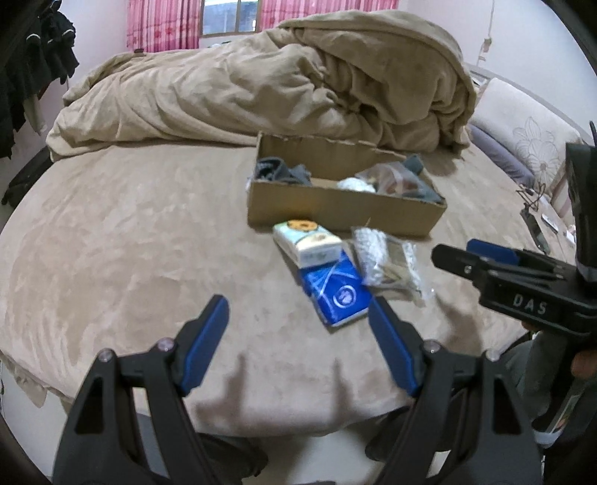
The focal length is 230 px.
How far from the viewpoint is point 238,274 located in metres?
0.22

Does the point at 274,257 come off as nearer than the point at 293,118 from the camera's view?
Yes

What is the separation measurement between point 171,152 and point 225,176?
6.53 inches

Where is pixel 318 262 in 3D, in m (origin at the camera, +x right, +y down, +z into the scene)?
(0.020, 0.019, 0.212)

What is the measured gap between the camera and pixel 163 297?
192 millimetres

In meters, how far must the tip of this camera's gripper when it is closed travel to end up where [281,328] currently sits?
0.08

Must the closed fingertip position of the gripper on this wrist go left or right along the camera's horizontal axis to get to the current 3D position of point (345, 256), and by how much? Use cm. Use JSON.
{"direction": "right", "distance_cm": 5.1}

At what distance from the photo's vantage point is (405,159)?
12.99 inches

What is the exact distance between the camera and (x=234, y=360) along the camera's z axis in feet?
0.56

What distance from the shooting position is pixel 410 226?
0.920 ft

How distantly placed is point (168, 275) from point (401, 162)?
14.52 inches

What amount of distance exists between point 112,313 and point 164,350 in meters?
0.17

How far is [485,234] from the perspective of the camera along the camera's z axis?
34.0 cm

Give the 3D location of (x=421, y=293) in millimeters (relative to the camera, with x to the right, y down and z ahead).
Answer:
(147, 61, 238)

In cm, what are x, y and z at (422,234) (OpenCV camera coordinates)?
(18.2, -1.1, 29.5)

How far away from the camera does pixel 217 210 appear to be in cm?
27.9

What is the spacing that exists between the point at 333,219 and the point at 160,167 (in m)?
0.31

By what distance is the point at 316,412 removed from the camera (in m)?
0.15

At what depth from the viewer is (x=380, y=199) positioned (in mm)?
240

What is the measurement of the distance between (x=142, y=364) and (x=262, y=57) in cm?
50.0

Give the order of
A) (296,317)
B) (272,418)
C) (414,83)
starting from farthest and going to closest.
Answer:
(414,83) → (296,317) → (272,418)

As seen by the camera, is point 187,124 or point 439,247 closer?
point 439,247

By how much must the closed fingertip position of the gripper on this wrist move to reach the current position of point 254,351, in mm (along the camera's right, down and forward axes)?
(-36, 60, 49)

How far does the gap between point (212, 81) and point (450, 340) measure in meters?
0.57

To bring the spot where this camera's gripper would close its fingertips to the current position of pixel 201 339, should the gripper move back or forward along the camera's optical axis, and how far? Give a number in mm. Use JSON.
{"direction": "back", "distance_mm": 50}

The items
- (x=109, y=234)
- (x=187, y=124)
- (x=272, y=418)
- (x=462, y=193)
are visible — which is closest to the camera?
(x=272, y=418)

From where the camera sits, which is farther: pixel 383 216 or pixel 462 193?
pixel 462 193
